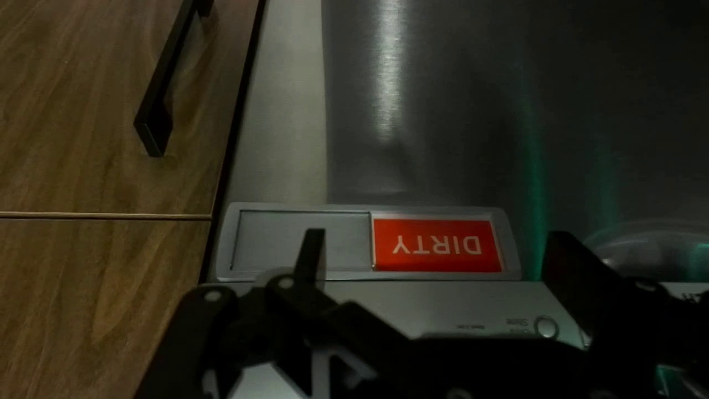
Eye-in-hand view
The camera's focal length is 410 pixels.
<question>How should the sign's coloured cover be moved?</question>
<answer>Slide it gently sideways along its frame.</answer>
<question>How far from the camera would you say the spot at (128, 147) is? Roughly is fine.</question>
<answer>Approx. 0.31 meters.</answer>
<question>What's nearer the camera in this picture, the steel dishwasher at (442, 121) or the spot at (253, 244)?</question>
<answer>The spot at (253, 244).</answer>
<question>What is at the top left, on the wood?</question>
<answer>It is a black bar handle on a wooden cabinet front.</answer>
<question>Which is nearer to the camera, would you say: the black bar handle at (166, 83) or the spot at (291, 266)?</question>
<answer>The spot at (291, 266).</answer>
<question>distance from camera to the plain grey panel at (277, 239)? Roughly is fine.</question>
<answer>Approx. 0.24 meters.</answer>
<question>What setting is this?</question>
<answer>It looks like a kitchen, with wooden cabinets beside a stainless steel appliance.</answer>
